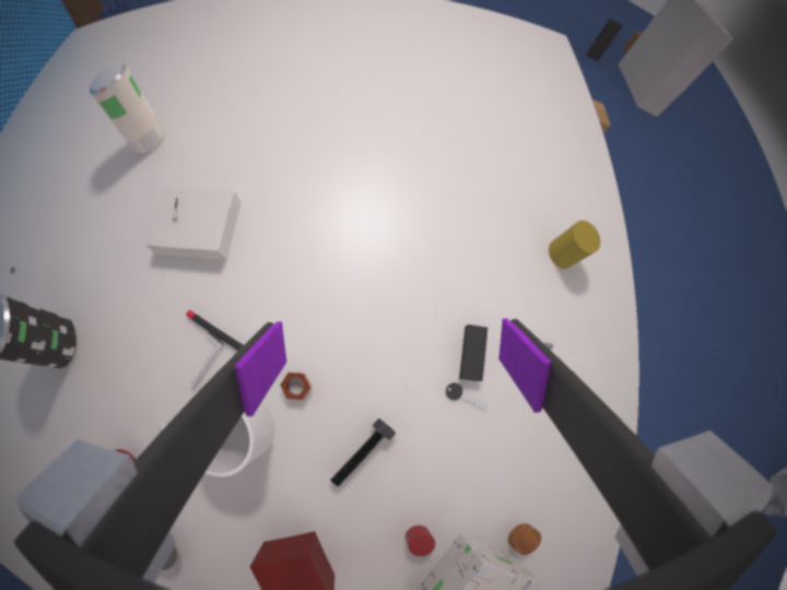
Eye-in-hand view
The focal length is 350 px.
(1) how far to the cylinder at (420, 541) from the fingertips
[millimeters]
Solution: 266 millimeters
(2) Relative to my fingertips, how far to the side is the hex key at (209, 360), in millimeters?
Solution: 184 millimeters to the left
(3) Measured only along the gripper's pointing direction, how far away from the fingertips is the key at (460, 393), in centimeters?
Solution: 18.4 centimeters
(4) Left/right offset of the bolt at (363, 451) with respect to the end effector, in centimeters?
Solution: 2.6 centimeters to the left
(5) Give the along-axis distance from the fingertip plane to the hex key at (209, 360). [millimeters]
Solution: 172 millimeters
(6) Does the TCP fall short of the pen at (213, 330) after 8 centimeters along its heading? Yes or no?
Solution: yes
